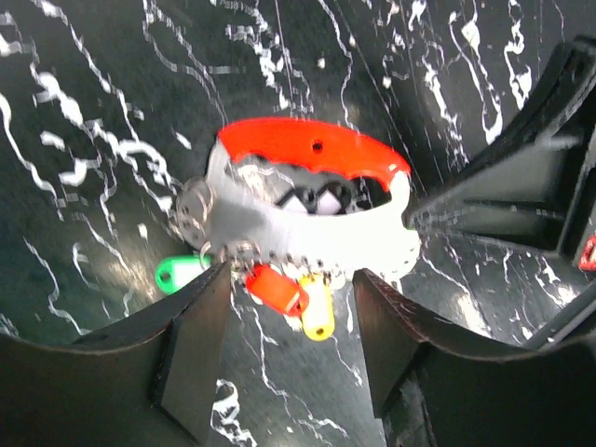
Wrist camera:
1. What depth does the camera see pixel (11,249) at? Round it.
20 centimeters.
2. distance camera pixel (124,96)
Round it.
21 centimeters.
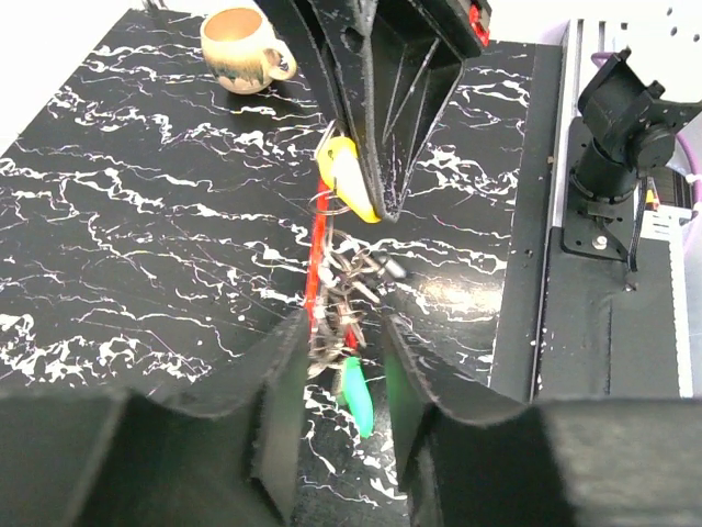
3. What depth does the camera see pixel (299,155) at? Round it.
56 centimeters.
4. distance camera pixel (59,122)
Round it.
63 centimeters.
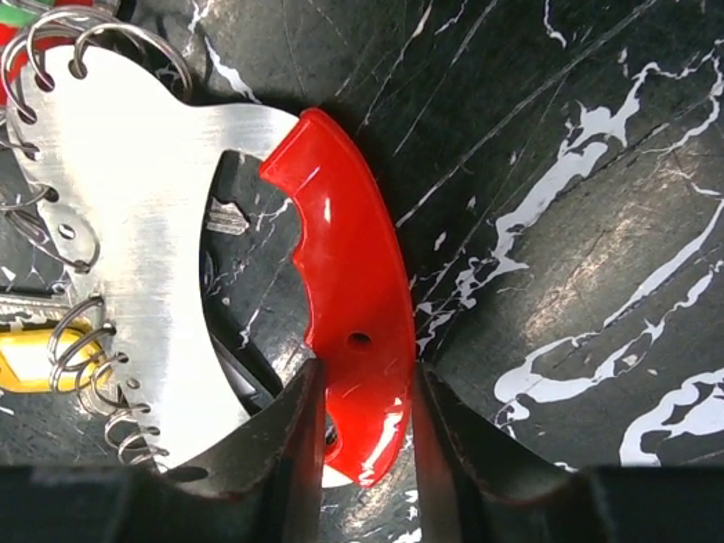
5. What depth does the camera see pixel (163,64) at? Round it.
12 centimeters.
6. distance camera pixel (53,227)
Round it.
14 centimeters.
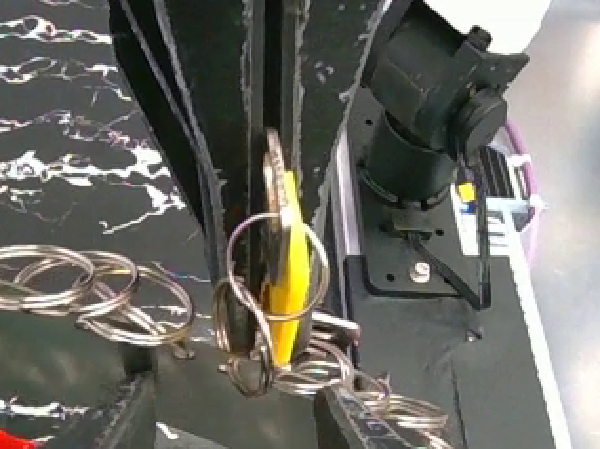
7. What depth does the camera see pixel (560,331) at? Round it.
51 centimeters.
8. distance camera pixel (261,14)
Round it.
12 centimeters.
